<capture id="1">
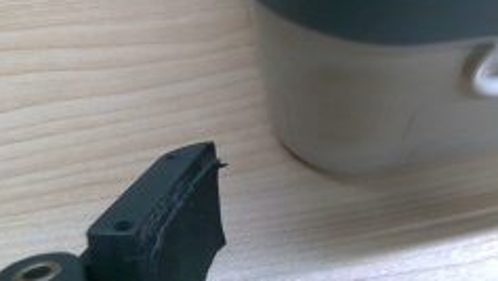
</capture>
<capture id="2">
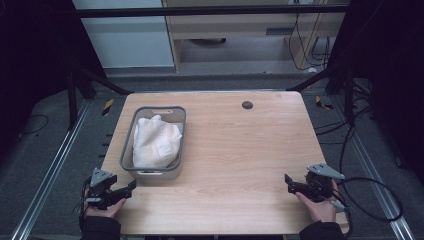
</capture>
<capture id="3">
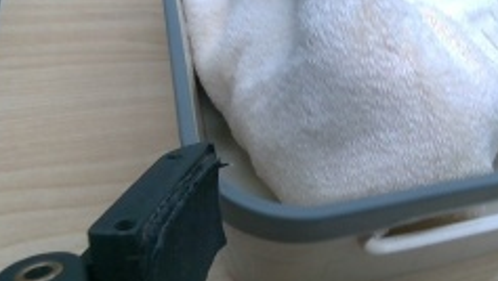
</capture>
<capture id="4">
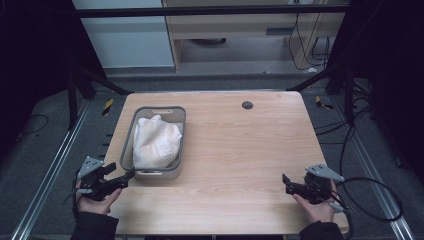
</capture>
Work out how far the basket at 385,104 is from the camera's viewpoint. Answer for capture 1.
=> 12 cm from the camera.
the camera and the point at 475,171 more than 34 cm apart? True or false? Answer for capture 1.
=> False
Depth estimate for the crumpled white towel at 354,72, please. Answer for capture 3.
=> The depth is 15 cm.
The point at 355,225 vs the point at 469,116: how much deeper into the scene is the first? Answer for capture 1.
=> Approximately 2 cm.
